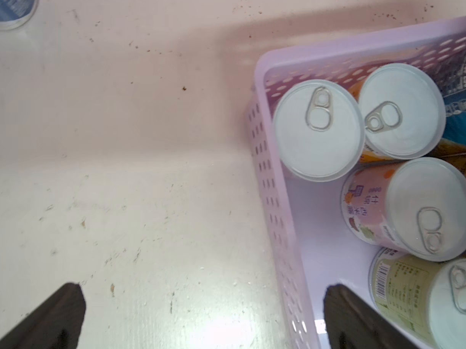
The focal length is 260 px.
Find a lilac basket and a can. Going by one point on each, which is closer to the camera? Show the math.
Lilac basket: pixel (322, 257), depth ≈ 25.2 cm
Can: pixel (408, 204), depth ≈ 20.3 cm
Compare the depths: 20.3 < 25.2
Closer: can
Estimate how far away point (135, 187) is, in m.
0.25
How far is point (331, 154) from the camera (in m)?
0.20
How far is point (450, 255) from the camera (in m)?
0.20
